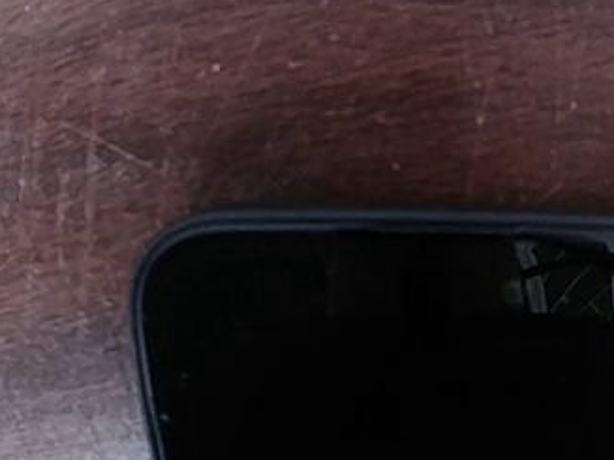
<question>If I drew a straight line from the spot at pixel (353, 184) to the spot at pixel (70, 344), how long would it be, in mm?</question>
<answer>45 mm.</answer>
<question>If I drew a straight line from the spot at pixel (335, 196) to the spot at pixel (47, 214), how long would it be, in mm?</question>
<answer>39 mm.</answer>
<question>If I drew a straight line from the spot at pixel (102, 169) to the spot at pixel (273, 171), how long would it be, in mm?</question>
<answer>22 mm.</answer>
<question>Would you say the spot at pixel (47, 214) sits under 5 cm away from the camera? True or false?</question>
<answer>False.</answer>
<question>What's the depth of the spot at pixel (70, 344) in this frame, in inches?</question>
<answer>3.3 in.</answer>
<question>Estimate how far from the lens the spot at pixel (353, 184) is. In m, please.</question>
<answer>0.074 m.</answer>
